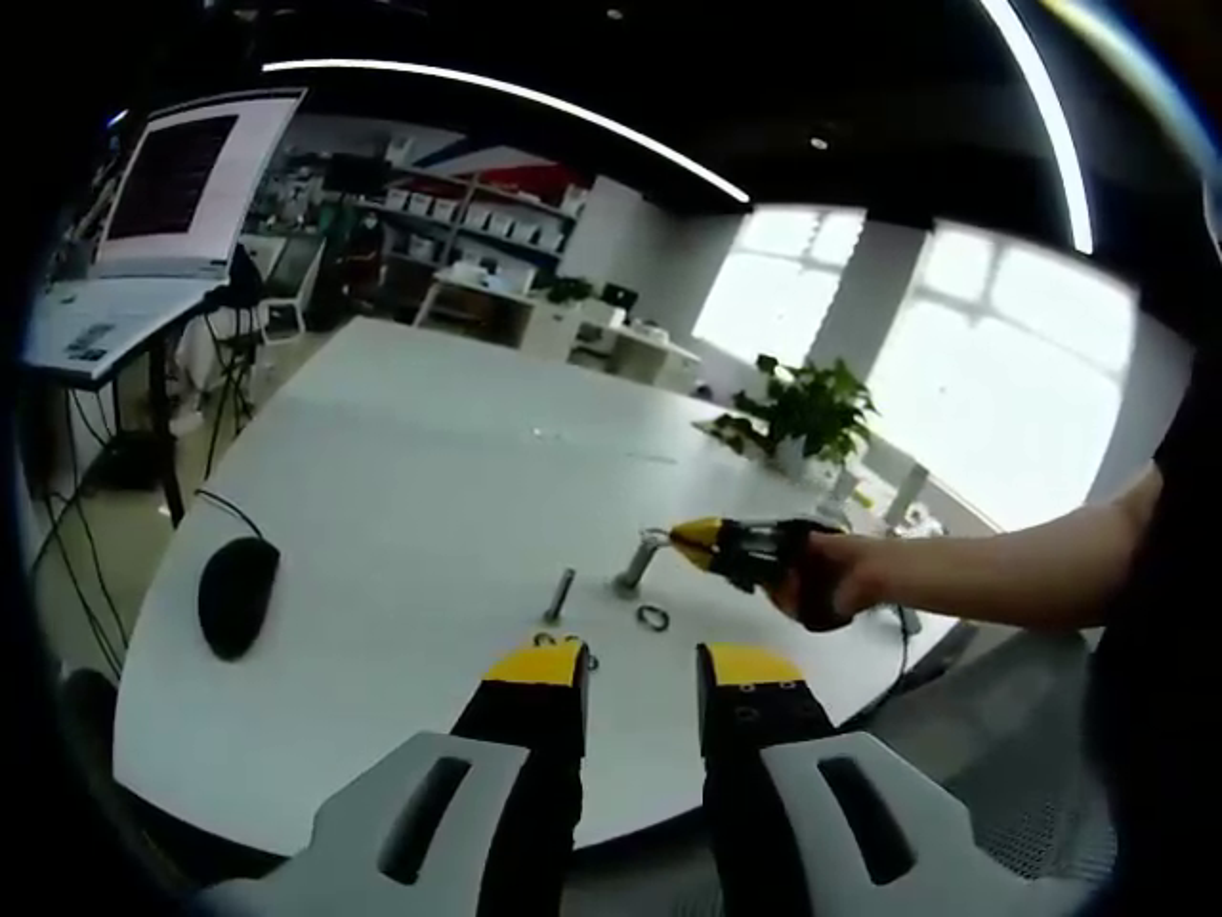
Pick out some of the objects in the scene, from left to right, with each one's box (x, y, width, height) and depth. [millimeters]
1. green potted plant: [546, 277, 48, 29], 3375 mm
2. computer monitor: [601, 283, 37, 30], 4029 mm
3. metal bolt: [611, 529, 59, 69], 381 mm
4. black ring: [636, 604, 34, 28], 384 mm
5. green potted plant: [712, 355, 162, 111], 1009 mm

